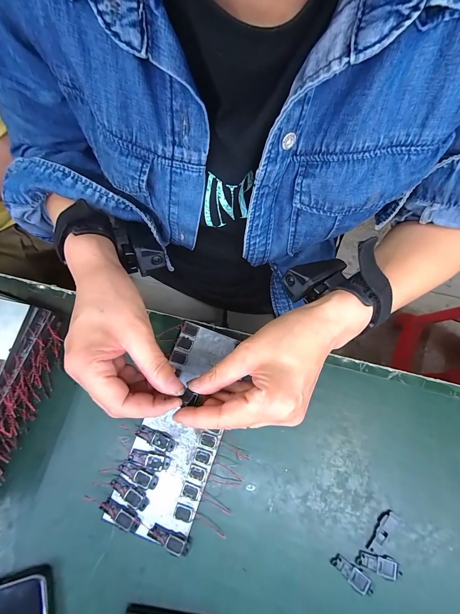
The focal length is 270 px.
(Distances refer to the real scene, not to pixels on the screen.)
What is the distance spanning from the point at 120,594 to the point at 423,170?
1.417ft

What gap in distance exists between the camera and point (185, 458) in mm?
267

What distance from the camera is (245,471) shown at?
269 mm

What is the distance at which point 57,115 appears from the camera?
0.24 meters

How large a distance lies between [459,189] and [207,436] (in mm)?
319

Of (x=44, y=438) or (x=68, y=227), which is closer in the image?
(x=68, y=227)

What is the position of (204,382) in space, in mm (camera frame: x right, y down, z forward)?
(-21, 62, 220)

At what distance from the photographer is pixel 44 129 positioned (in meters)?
0.25

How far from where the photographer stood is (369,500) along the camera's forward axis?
26.3 cm

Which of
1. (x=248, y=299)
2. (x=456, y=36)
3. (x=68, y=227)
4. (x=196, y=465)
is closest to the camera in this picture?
(x=456, y=36)

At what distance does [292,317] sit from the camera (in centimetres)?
21.5

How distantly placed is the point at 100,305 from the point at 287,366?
14.5 cm

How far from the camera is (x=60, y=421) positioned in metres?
0.28

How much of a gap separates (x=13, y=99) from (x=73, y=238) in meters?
0.12

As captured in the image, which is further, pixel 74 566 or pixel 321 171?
pixel 74 566

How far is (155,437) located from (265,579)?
6.36 inches

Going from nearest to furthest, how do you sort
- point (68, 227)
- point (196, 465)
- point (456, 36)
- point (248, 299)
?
point (456, 36), point (68, 227), point (196, 465), point (248, 299)

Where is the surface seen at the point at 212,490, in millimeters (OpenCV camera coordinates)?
(-17, 180, 264)

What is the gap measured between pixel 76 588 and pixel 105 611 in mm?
32

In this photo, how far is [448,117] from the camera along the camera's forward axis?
169 mm

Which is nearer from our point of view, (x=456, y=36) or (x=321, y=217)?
(x=456, y=36)

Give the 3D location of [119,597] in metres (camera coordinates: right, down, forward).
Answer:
(-0.098, 0.258, 0.239)

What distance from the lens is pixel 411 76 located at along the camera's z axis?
0.16 m
